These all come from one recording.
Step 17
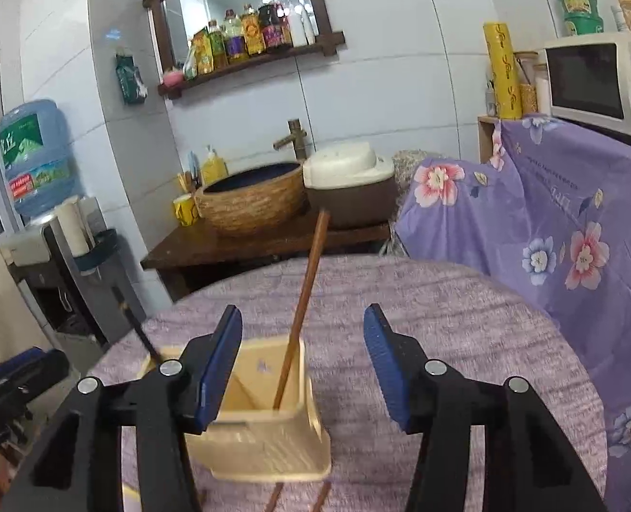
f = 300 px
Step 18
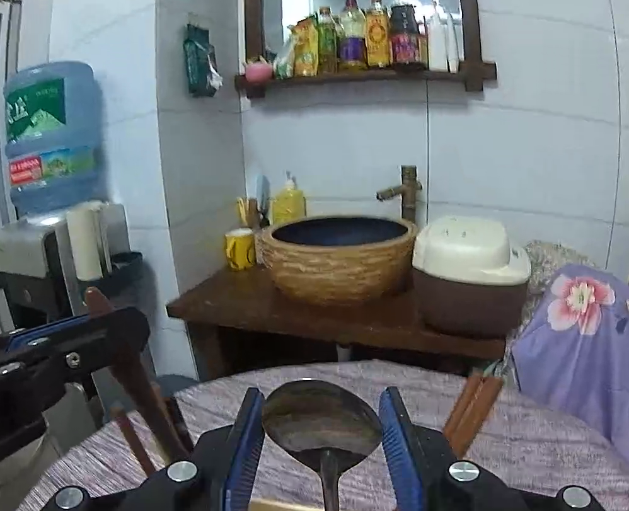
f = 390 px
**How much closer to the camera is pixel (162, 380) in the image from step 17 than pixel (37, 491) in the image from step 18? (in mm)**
266 millimeters

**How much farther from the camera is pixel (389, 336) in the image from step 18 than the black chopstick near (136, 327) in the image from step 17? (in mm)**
523 millimeters

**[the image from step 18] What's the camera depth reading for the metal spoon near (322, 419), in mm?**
approximately 113 millimeters

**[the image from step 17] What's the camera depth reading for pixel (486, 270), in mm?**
approximately 655 millimeters

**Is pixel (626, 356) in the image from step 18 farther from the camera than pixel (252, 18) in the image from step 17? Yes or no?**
no

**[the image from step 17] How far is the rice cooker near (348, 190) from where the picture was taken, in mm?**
approximately 678 millimeters

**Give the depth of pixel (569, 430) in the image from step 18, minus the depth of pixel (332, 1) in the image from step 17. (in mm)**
-410 millimeters

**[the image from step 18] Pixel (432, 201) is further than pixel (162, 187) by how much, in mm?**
approximately 189 millimeters

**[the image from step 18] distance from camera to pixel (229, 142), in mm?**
approximately 1173 millimeters

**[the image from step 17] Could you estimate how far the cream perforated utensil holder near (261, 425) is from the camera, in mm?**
approximately 171 millimeters

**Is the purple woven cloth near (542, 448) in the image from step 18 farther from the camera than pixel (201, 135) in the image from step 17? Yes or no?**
no

